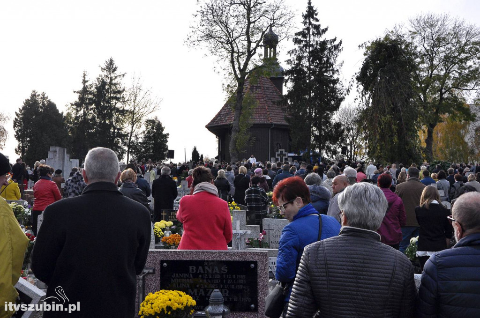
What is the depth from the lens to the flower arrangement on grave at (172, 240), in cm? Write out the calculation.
Opposite edges: (161, 240), (180, 240)
Real size across the line of sight ~ 35.3 cm
Size in pixels = 180 - 161 = 19 px
Focal length ~ 500 px
Distance = focal length * real size / size in pixels = 500 * 35.3 / 19 = 928.9 cm
